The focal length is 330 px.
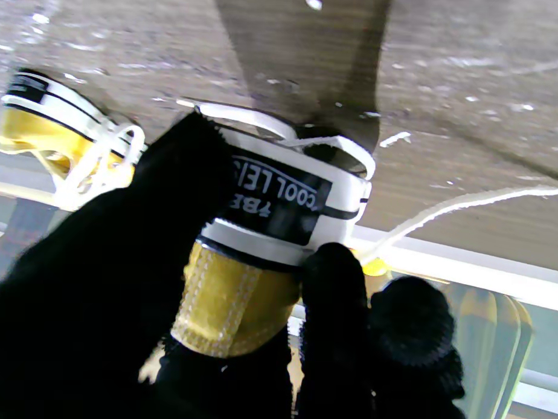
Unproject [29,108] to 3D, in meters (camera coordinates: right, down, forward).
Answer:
(-0.193, -0.078, 0.249)

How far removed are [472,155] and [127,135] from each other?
0.278 meters

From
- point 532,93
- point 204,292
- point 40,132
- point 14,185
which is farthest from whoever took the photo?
point 14,185

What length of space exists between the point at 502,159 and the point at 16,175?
79.2 centimetres

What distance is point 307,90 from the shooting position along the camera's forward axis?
0.193 metres

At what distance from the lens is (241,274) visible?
10.9cm

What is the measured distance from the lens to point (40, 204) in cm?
61.8

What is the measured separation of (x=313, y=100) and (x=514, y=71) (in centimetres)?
9.7

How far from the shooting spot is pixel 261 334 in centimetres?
11.2

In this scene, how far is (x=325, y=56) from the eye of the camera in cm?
16.0

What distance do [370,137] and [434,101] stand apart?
2.29 inches

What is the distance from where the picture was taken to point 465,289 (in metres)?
0.446

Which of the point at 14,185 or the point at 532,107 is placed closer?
the point at 532,107

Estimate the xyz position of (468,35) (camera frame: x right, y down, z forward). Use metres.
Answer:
(0.071, -0.065, 0.130)

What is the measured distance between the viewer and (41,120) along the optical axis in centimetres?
25.2

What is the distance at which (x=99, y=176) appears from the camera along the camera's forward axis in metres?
0.301

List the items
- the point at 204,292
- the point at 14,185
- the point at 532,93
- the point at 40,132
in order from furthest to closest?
the point at 14,185 > the point at 40,132 > the point at 532,93 > the point at 204,292

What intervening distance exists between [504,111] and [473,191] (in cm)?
11.9

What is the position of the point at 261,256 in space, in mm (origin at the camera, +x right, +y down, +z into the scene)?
(-6, 16, 109)

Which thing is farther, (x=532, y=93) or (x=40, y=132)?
(x=40, y=132)

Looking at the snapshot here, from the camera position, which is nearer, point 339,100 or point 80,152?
point 339,100

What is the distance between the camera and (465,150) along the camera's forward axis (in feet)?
0.696

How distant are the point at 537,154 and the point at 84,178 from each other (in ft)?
1.108
